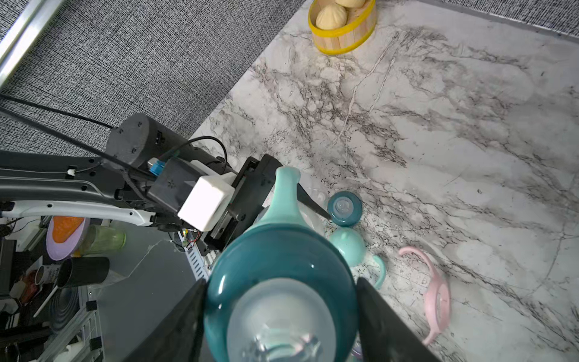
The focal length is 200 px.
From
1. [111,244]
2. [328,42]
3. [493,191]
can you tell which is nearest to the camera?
[493,191]

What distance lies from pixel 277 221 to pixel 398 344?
0.057 m

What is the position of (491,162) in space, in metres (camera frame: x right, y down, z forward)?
(0.357, -0.020, 0.345)

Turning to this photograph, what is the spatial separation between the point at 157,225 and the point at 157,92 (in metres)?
0.394

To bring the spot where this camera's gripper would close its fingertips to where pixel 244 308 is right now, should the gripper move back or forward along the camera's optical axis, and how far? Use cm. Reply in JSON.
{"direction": "back", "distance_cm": 2.1}

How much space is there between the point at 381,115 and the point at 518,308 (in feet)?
1.176

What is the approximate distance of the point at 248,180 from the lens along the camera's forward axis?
224 mm

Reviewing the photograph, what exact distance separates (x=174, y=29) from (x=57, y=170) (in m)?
0.472

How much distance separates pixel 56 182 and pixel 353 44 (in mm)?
631

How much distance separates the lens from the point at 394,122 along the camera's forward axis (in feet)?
1.414

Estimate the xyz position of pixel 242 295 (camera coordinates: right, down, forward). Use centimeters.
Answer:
(-1.5, 4.3, 7.7)

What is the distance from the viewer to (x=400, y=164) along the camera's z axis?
1.319 feet

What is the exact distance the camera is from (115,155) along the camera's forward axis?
22.6 cm

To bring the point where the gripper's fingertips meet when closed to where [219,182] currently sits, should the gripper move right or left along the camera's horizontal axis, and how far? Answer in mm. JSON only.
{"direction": "left", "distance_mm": 48}

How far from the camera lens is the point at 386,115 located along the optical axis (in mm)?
443

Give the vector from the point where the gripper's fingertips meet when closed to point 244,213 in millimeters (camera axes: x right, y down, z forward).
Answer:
(-42, -12, 126)

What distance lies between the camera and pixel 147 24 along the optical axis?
0.521m

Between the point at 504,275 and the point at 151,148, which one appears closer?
the point at 151,148

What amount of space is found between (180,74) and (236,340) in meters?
0.724

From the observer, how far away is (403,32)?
483 millimetres

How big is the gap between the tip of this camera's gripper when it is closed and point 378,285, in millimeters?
317

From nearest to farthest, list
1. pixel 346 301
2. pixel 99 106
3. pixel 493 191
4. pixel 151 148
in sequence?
pixel 346 301
pixel 151 148
pixel 493 191
pixel 99 106

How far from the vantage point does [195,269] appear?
532mm

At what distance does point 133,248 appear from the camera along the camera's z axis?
0.660m

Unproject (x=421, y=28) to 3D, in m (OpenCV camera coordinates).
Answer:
(0.322, -0.316, 0.467)

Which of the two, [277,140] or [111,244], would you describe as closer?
[277,140]

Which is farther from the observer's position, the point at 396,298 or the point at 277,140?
the point at 277,140
